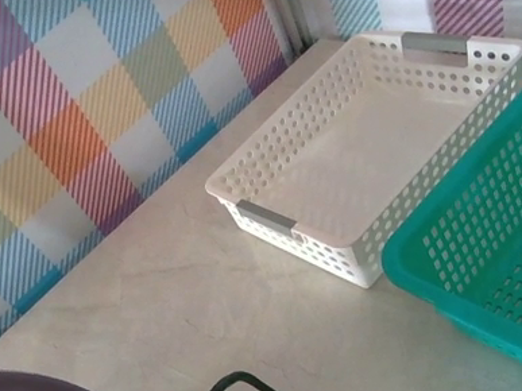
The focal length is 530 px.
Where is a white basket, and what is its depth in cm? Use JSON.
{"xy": [325, 179], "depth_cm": 63.2}
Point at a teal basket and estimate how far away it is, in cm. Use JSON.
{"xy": [514, 246], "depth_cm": 46.6}
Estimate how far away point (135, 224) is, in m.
0.754
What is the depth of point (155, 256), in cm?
69.1
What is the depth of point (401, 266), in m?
0.391
